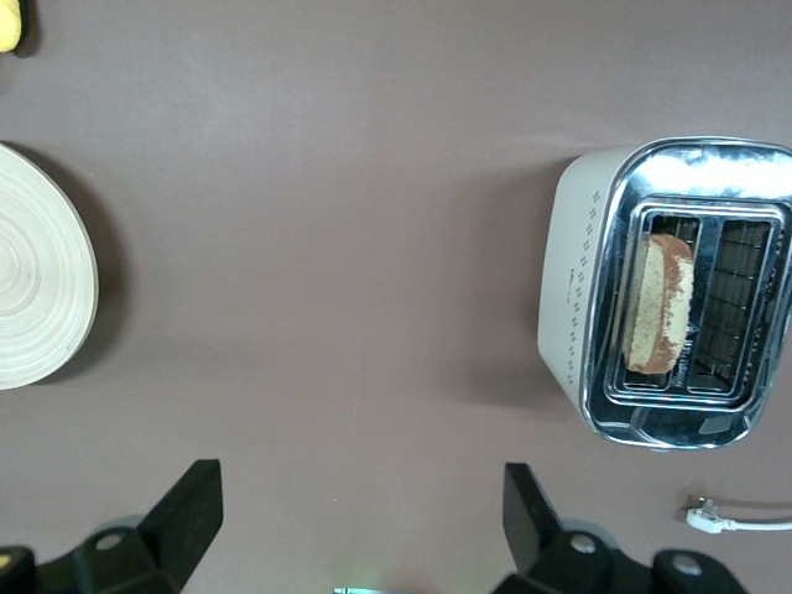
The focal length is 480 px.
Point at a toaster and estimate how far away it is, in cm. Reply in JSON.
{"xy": [710, 192], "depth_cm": 34.6}
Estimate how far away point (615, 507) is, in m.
0.615
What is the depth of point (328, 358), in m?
0.585
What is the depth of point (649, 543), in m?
0.625
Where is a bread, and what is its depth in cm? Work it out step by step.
Position in the image: (658, 312)
Opposite edges: (649, 374), (670, 235)
Span in pixels = sqrt((670 - 649)^2 + (374 - 235)^2) = 141 px
Real span: about 10.8 cm
Distance from the camera = focal length * real span / span in pixels = 480 * 10.8 / 141 = 36.8 cm
